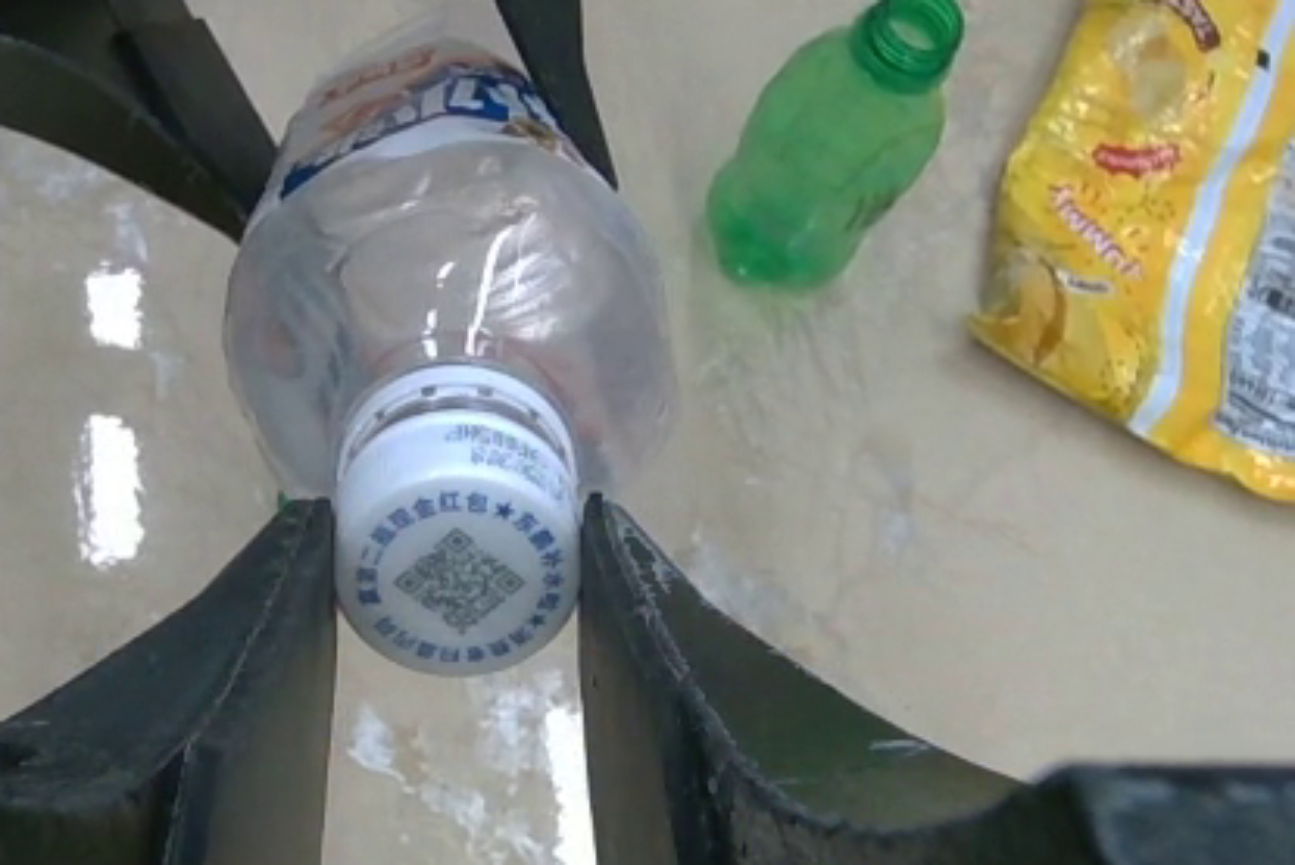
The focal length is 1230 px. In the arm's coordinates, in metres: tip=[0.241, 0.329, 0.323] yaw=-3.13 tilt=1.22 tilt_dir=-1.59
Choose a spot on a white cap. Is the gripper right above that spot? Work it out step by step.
White cap: pixel (457, 494)
Where the gripper would land: (459, 528)
Error right in the picture: about -0.001 m
Error up in the picture: about 0.002 m
Picture right, in the arm's axes = (cos(yaw), sin(yaw)) = (cos(-3.13), sin(-3.13)) = (-1.000, -0.012)
Picture up, in the arm's axes = (-sin(yaw), cos(yaw)) = (0.012, -1.000)
Move = error right * picture right + error up * picture up = -0.001 * (-1.000, -0.012) + 0.002 * (0.012, -1.000) = (0.001, -0.002) m
New position = tip + move = (0.241, 0.329) + (0.001, -0.002) = (0.242, 0.327) m
Length of the move = sqrt(0.001^2 + (-0.002)^2) = 0.002 m
Lined up (within 0.02 m)? 0.002 < 0.02, so yes
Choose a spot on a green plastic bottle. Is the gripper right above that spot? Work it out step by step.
Green plastic bottle: pixel (844, 129)
Where the gripper would land: (459, 528)
Error right in the picture: about 0.134 m
Error up in the picture: about 0.172 m
Picture right, in the arm's axes = (cos(yaw), sin(yaw)) = (cos(-3.13), sin(-3.13)) = (-1.000, -0.012)
Picture up, in the arm's axes = (-sin(yaw), cos(yaw)) = (0.012, -1.000)
Move = error right * picture right + error up * picture up = 0.134 * (-1.000, -0.012) + 0.172 * (0.012, -1.000) = (-0.132, -0.174) m
New position = tip + move = (0.241, 0.329) + (-0.132, -0.174) = (0.109, 0.155) m
Length of the move = sqrt((-0.132)^2 + (-0.174)^2) = 0.218 m
Lined up (within 0.02 m)? 0.218 >= 0.02, so no
